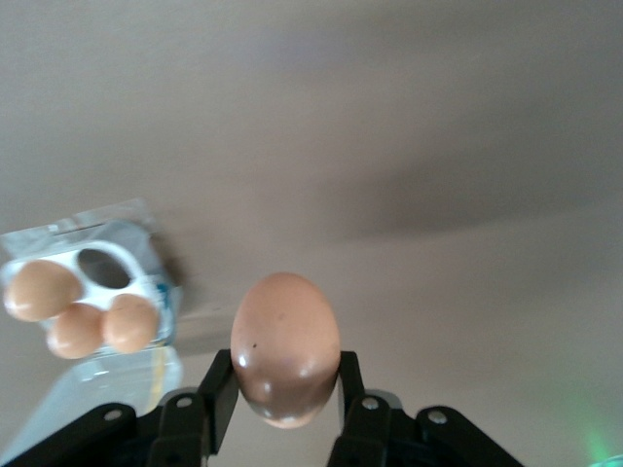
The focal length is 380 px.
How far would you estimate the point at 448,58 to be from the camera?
0.716 ft

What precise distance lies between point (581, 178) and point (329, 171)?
173 mm

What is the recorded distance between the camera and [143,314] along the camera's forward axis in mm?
283

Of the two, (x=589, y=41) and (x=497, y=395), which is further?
(x=497, y=395)

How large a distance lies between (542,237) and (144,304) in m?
0.307

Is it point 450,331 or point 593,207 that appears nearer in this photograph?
point 593,207

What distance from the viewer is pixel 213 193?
273 millimetres

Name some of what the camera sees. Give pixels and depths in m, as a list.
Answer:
- box (149,281): 0.282 m
- egg (286,345): 0.138 m

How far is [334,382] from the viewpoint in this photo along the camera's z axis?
0.493ft

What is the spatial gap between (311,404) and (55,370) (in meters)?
0.384

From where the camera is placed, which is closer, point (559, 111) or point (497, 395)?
point (559, 111)

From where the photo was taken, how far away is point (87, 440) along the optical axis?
98 millimetres

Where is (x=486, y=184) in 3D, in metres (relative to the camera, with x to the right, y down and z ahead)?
(0.120, -0.035, 0.261)

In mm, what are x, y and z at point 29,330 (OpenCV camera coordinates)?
(-278, 93, 365)

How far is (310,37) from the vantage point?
0.215 m

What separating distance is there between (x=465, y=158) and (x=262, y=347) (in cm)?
18.9

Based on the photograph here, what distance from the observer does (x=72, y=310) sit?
0.952ft

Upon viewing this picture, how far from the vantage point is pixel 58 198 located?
0.282 meters
